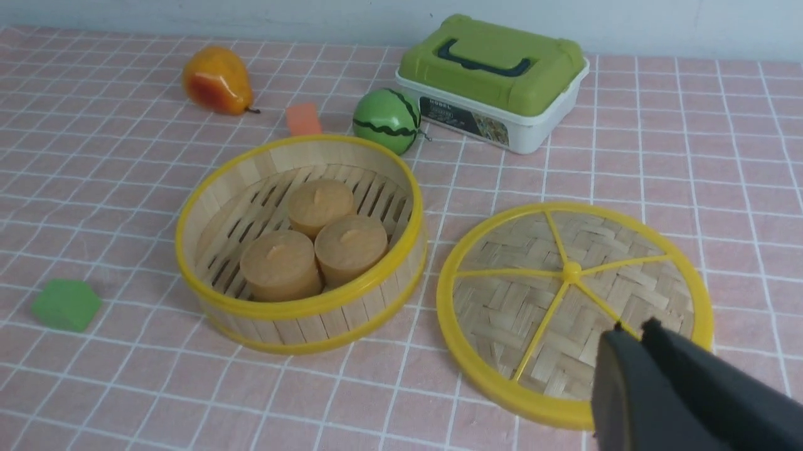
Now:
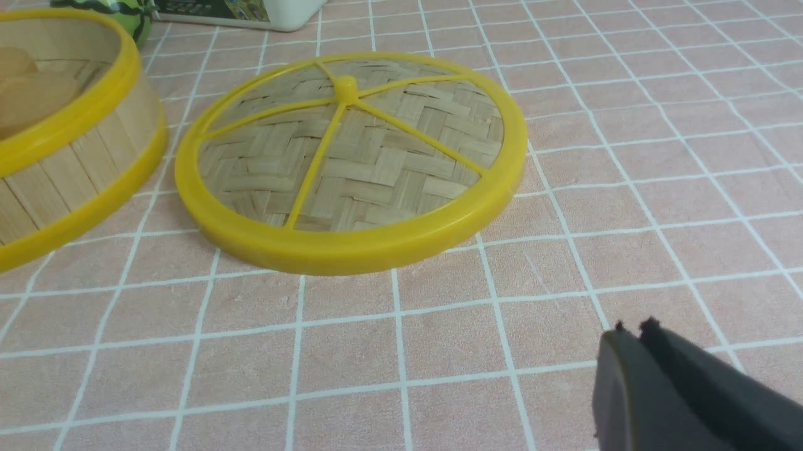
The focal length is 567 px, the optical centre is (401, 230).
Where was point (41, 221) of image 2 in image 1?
[352, 326]
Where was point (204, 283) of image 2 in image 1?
[451, 401]
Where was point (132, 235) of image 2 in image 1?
[404, 343]
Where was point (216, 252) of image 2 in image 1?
[458, 375]
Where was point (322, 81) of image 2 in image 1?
[550, 245]
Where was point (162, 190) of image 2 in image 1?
[423, 306]
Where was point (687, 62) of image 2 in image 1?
out of view
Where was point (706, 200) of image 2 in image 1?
out of view
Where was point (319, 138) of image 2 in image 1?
[544, 309]
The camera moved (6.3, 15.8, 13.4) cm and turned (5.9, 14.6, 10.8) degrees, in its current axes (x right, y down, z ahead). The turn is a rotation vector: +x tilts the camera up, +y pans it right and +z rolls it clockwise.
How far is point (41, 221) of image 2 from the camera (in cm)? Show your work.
In image 1: (352, 326)
Lens distortion: small
With the camera's turn undone = (352, 326) rotated by (-5.9, -14.6, -10.8) degrees = (224, 417)
Shift in y = 417 - 221 = 196 px
Pixels from centre = 417 - 230 = 187 px
Depth = (focal length * move down - pixels from centre * move ahead) / shift = (567 * 15.8 - 187 * 13.4) / 196 = (8958.6 - 2505.8) / 196 = 6452.8 / 196 = 32.9 cm
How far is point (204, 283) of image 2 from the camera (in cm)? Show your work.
In image 1: (451, 401)
Lens distortion: small
With the camera's turn undone = (451, 401) rotated by (-5.9, -14.6, -10.8) degrees = (344, 468)
Shift in y = 468 - 283 = 185 px
Pixels from centre = 468 - 230 = 238 px
Depth = (focal length * move down - pixels from centre * move ahead) / shift = (567 * 15.8 - 238 * 13.4) / 185 = (8958.6 - 3189.2) / 185 = 5769.4 / 185 = 31.2 cm
